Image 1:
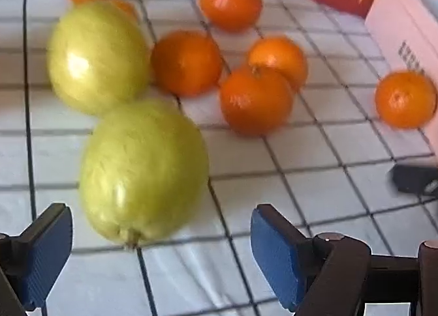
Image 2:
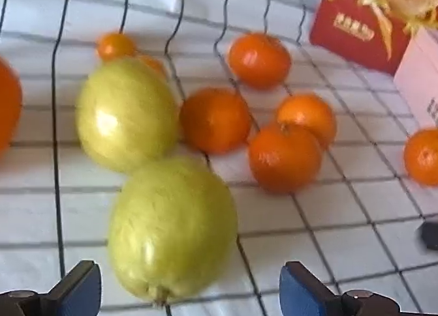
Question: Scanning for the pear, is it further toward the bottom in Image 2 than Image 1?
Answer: Yes

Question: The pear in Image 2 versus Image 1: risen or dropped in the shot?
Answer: Dropped

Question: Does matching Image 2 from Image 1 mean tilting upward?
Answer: Yes

